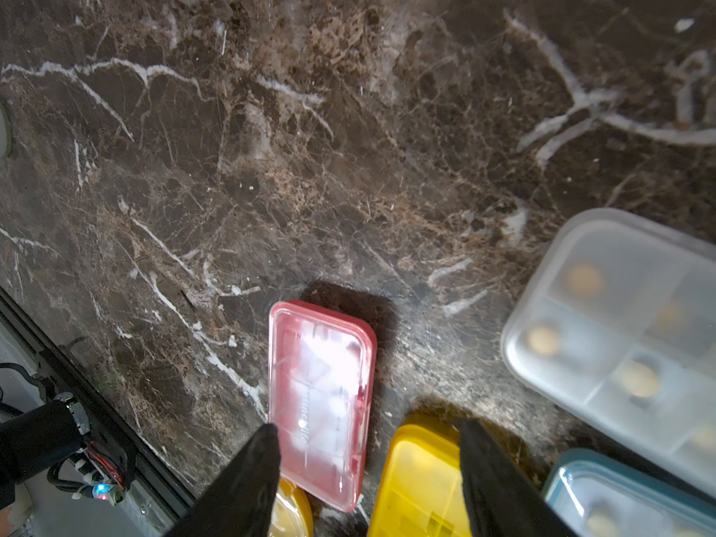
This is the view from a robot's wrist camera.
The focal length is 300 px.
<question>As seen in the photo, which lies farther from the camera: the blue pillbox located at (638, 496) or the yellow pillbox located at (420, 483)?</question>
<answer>The farther one is the yellow pillbox.</answer>
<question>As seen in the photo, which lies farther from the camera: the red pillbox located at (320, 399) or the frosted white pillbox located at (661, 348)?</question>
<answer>The farther one is the red pillbox.</answer>
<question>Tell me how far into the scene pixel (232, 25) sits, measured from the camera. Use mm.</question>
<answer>About 177 mm from the camera.</answer>
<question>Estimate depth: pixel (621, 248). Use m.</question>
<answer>0.099 m.</answer>
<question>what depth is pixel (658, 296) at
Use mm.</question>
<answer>Its depth is about 97 mm.</answer>
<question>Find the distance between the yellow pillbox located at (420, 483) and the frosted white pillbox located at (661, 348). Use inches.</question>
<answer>Straight line: 4.6 in.</answer>
